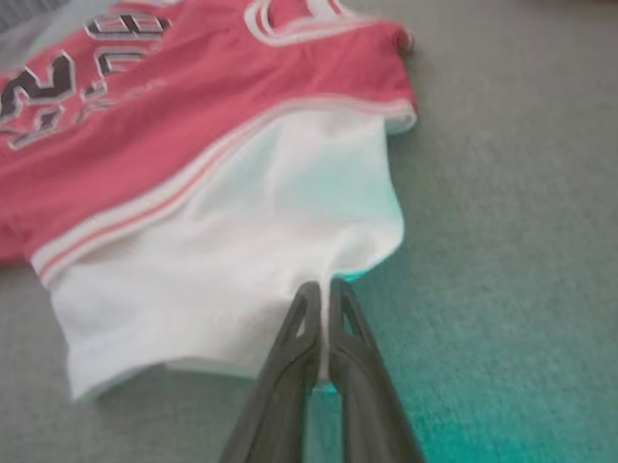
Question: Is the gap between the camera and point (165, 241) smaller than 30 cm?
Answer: yes

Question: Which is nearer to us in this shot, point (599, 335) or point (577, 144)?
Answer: point (599, 335)

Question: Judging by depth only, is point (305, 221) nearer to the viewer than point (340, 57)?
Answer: yes

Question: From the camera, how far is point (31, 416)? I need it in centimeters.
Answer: 11.7 cm

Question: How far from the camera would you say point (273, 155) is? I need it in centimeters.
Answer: 14.2 cm

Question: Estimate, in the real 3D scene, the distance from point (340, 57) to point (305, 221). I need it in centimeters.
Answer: 9.1 cm

